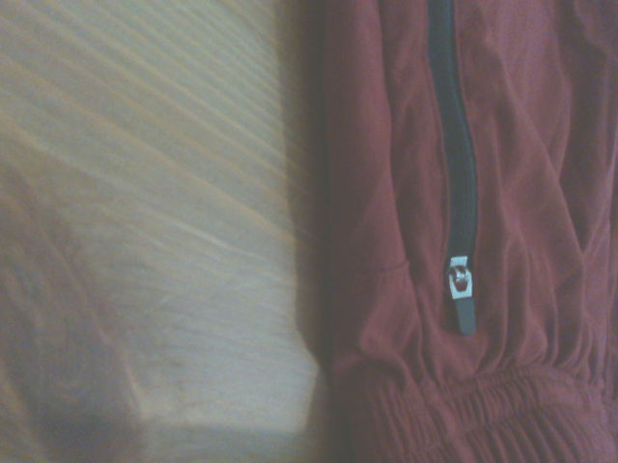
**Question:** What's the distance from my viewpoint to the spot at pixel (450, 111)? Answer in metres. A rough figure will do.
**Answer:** The depth is 0.15 m.

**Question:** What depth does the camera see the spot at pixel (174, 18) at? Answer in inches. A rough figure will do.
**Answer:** 5 in, roughly.

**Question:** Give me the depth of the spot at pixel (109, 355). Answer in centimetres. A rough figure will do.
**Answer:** The depth is 10 cm.

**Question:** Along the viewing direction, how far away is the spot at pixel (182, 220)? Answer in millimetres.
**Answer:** The spot at pixel (182, 220) sits about 116 mm away.

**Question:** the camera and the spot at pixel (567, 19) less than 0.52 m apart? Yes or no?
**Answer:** yes

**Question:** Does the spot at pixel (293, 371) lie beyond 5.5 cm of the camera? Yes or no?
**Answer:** yes

